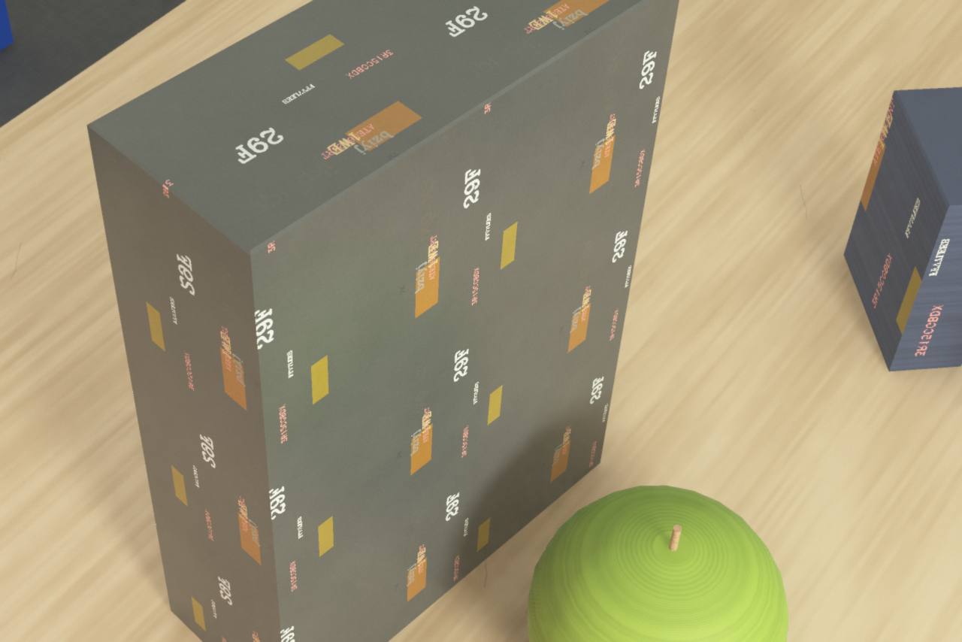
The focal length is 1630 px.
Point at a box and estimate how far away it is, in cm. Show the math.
Location: (913, 232)
Edge pixels: (902, 90), (902, 370)
Span in the image = 370 − 90 = 280 px
Real span ≈ 10.9 cm
Distance = focal length × real span ÷ span in the image = 1630 × 10.9 ÷ 280 = 63.5 cm
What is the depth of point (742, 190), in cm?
71.0
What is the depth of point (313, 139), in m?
0.392
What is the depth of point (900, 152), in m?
0.616
